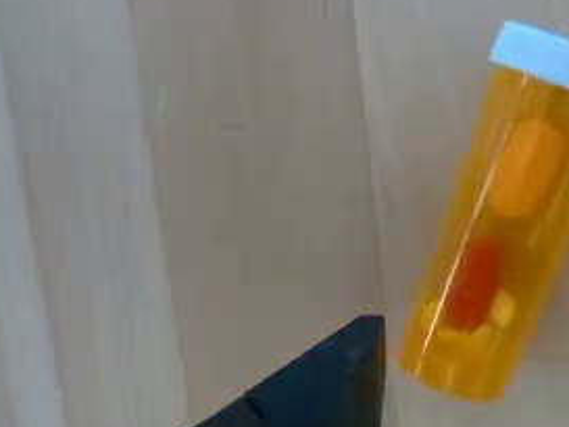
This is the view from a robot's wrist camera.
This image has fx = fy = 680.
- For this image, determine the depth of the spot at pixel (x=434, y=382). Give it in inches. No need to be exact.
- 5 inches
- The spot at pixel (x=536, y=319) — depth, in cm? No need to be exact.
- 12 centimetres
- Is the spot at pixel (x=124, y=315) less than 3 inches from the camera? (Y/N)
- N
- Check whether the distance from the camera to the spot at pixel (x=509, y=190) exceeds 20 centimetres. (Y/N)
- N
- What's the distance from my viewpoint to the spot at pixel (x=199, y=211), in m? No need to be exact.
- 0.15 metres
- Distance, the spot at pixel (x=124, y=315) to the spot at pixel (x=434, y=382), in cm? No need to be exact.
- 7 centimetres
